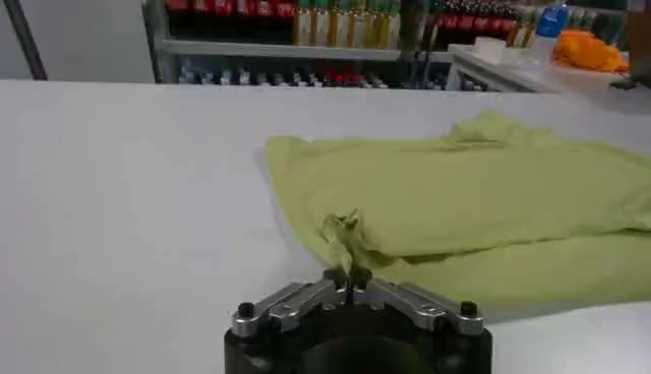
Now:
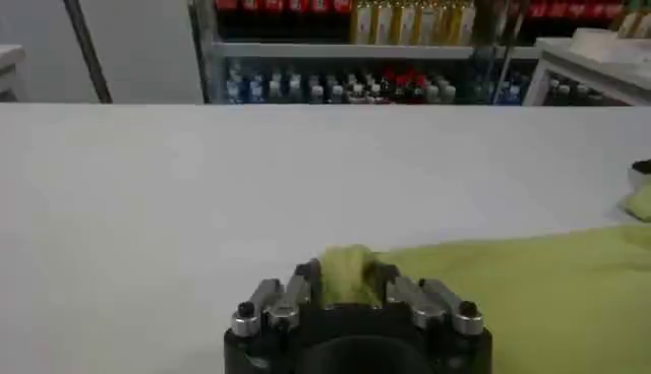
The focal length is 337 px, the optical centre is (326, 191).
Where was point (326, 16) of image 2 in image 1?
[270, 20]
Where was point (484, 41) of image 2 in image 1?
[408, 46]
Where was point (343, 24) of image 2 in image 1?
[286, 27]
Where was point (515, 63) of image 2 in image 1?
[434, 66]
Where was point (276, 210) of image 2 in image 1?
[226, 149]
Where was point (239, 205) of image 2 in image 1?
[198, 146]
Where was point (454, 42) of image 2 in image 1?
[384, 46]
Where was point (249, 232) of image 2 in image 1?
[206, 160]
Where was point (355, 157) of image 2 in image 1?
[286, 119]
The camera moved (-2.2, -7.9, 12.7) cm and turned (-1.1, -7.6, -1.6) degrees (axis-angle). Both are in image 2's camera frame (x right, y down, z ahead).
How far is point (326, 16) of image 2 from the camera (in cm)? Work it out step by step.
Same point in image 1: (270, 20)
Lens distortion: small
Corrected for the turn = (270, 20) rotated by (1.1, 7.6, 1.6) degrees = (320, 13)
Disparity in x = 320 - 326 = -6 px, too small to triangulate
Depth by eye ≈ 108.0 cm
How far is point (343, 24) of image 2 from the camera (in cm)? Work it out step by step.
Same point in image 1: (286, 27)
Lens distortion: small
Corrected for the turn = (286, 27) rotated by (1.1, 7.6, 1.6) degrees = (335, 19)
Disparity in x = 335 - 343 = -8 px, too small to triangulate
Depth by eye ≈ 110.9 cm
